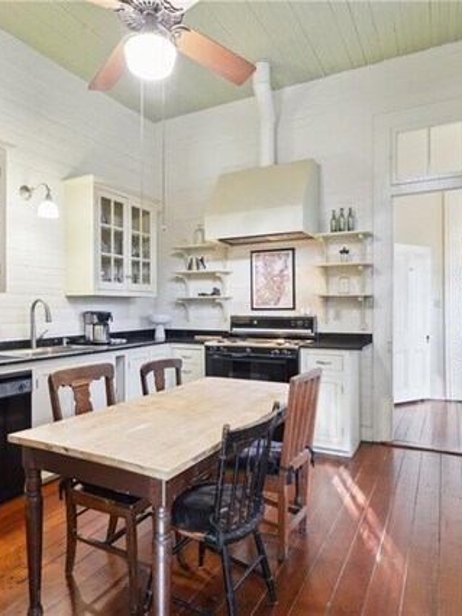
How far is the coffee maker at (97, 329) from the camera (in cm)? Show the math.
Edges: (97, 310), (97, 343)
Real span ≈ 31.2 cm
Span in the image = 343 − 310 = 33 px
Focal length ≈ 450 px
Distance from the camera = focal length × real span ÷ span in the image = 450 × 31.2 ÷ 33 = 425.5 cm
